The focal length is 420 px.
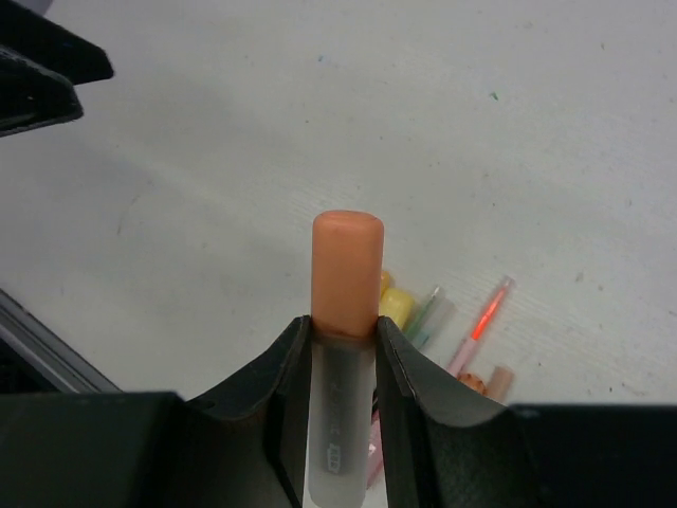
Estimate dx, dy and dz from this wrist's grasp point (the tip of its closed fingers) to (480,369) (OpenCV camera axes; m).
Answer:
(0.097, 0.061, 0.148)

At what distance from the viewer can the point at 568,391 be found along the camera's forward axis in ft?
0.925

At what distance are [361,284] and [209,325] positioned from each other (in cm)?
25.9

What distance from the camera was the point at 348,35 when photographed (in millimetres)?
378

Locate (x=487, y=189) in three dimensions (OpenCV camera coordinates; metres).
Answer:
(0.108, -0.055, 0.321)

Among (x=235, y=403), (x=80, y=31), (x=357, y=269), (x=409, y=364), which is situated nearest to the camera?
(x=235, y=403)

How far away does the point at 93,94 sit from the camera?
1.442 ft

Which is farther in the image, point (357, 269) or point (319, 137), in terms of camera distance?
point (319, 137)

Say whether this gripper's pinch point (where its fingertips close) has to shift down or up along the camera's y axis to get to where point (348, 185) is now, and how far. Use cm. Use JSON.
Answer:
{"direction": "up", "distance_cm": 8.1}

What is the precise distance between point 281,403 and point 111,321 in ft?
1.210

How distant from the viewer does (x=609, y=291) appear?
0.945 ft

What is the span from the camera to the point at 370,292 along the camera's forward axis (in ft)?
0.440

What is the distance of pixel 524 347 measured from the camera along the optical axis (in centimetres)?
29.4

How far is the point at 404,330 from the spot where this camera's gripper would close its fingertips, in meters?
0.170

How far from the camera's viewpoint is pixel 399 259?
32.7cm

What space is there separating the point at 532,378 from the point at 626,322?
7.4cm

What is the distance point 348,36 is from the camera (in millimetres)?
378

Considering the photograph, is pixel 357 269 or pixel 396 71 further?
pixel 396 71

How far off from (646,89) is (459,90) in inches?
5.37

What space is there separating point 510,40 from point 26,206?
49.7 centimetres

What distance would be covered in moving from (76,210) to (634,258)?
19.41 inches

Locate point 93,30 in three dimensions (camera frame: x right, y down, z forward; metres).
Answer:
(-0.282, -0.257, 0.458)

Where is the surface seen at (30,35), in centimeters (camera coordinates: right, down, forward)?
(-13.9, -9.9, 18.1)

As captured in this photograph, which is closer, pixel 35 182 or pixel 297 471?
pixel 297 471

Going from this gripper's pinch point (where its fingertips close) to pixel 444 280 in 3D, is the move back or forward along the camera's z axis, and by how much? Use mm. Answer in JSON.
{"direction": "forward", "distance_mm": 167}

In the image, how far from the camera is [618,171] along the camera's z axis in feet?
0.989

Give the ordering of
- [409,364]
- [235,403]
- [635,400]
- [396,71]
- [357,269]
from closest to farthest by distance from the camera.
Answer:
[235,403], [409,364], [357,269], [635,400], [396,71]
